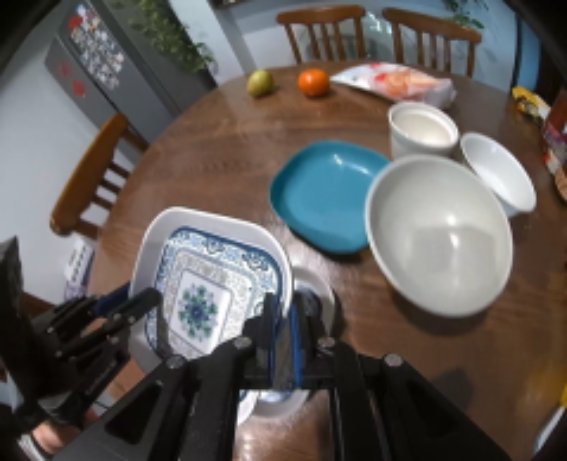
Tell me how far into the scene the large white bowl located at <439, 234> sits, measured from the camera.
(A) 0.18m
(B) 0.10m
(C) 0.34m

A

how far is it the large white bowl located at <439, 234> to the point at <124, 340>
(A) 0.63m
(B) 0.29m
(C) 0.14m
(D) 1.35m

B

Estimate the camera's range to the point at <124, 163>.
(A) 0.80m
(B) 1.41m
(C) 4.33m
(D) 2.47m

B

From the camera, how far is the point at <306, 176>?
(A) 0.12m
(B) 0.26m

B

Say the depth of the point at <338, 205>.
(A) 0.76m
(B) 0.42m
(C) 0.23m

C

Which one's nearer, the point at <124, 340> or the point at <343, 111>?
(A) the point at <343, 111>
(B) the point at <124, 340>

B

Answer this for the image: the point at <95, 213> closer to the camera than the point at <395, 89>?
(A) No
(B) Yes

A

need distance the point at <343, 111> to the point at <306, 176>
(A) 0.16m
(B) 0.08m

A

